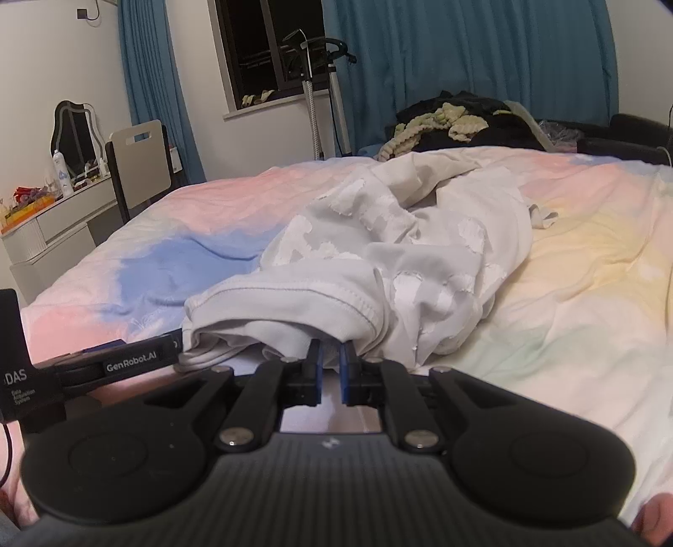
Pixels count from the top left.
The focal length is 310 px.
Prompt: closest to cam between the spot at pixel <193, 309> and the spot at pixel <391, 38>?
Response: the spot at pixel <193, 309>

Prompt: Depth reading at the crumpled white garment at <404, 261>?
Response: 0.202m

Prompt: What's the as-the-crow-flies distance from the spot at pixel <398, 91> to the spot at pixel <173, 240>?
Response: 1.424m

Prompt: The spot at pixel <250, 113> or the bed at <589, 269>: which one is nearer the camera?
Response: the bed at <589, 269>

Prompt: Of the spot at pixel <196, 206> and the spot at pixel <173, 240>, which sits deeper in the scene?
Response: the spot at pixel <196, 206>

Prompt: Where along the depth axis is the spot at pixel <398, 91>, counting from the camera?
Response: 1.404m

